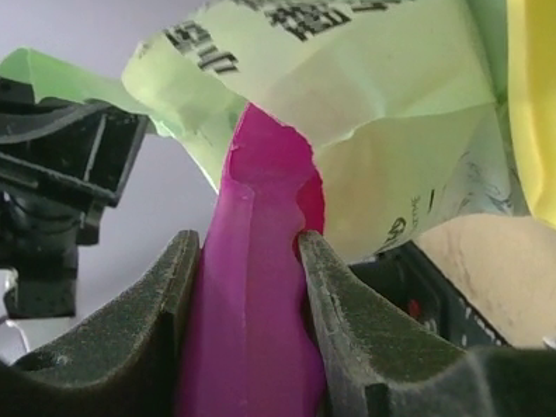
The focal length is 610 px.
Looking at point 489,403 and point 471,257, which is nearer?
point 489,403

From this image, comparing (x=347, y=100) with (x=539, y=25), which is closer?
(x=539, y=25)

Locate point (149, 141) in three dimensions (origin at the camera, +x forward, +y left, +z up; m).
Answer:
(0.872, 0.186, 0.098)

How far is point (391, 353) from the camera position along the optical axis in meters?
0.08

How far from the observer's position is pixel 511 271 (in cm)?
43.8

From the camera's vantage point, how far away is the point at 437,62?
20.9 centimetres

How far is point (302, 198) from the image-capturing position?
15.8cm

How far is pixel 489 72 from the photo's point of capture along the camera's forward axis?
8.62 inches

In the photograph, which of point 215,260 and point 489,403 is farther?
point 215,260

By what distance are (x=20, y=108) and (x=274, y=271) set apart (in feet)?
1.03

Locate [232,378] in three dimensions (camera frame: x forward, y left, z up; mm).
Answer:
(92, 7, -25)

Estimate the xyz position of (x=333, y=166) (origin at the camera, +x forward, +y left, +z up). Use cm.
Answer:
(19.3, -1.7, 1.3)

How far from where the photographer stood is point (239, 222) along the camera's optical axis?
0.444 feet

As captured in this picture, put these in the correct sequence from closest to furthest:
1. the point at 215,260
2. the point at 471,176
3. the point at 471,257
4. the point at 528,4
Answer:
the point at 215,260 < the point at 528,4 < the point at 471,176 < the point at 471,257

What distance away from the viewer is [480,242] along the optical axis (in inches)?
18.88

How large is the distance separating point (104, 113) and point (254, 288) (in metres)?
0.27

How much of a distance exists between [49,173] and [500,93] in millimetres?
272

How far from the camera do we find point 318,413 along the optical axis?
8.9 cm

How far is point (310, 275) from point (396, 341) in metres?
0.03

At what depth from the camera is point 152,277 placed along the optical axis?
11.0 centimetres

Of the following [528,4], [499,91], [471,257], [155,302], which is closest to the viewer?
[155,302]

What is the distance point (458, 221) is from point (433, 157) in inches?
12.54

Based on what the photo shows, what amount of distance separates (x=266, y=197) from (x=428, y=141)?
87mm
